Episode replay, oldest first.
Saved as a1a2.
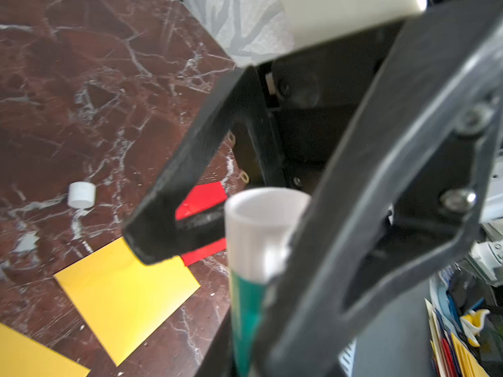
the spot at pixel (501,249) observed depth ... 98.8 cm
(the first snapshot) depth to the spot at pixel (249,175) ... 11.4 cm
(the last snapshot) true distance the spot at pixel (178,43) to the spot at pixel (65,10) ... 20.1 cm
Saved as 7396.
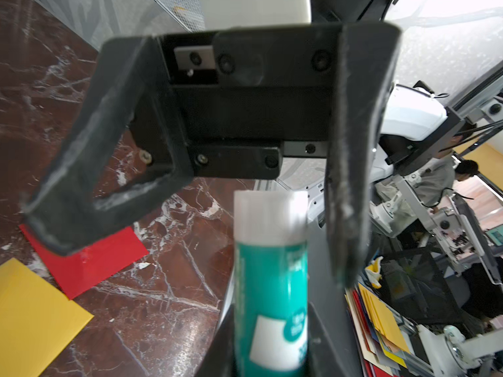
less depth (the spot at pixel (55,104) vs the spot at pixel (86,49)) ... The spot at pixel (55,104)
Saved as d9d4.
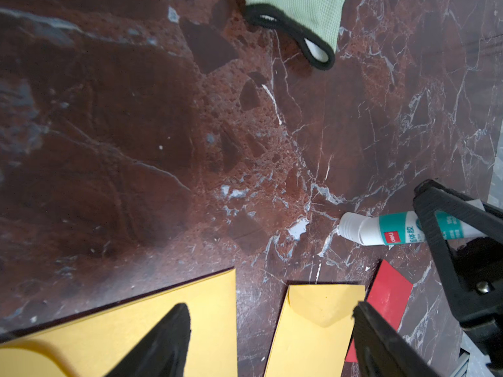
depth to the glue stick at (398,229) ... 16.3 cm
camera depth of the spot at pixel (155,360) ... 7.3 cm
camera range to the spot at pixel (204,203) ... 13.7 cm
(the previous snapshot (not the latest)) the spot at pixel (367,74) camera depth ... 6.4 cm
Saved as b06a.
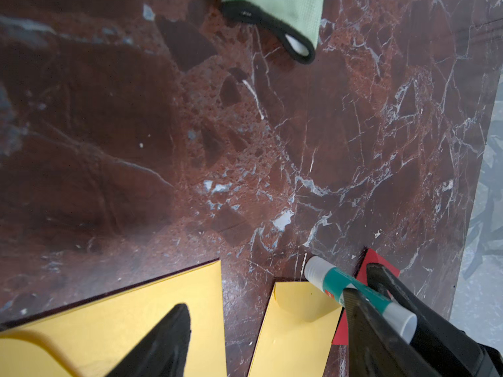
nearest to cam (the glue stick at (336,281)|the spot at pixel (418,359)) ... The spot at pixel (418,359)
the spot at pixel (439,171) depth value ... 33.9 cm
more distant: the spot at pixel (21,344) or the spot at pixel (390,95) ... The spot at pixel (390,95)
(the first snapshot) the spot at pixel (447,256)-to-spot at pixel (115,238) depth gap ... 23.3 cm
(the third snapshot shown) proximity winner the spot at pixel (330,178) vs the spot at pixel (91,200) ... The spot at pixel (91,200)
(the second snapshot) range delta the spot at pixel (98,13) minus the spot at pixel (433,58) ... 9.9 cm
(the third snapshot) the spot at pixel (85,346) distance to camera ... 11.5 cm
